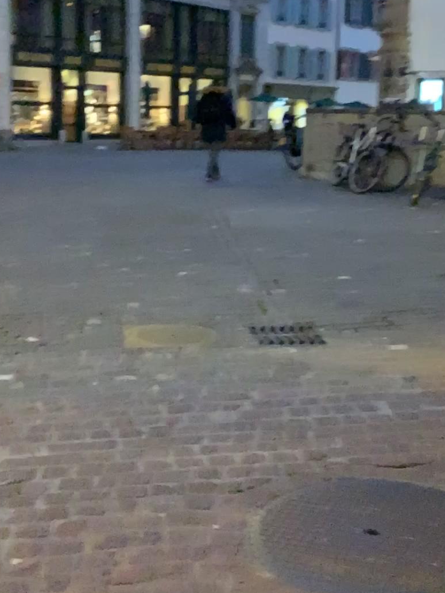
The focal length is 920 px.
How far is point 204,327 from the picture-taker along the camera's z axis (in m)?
4.90

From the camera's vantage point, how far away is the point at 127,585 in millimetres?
2439

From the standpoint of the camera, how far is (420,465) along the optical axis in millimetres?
3131

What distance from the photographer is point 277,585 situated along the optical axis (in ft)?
7.95

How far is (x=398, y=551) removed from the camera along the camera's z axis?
101 inches

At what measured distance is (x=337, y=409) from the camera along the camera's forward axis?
370 centimetres

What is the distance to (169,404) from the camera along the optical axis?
3776 millimetres

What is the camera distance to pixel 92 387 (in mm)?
3997
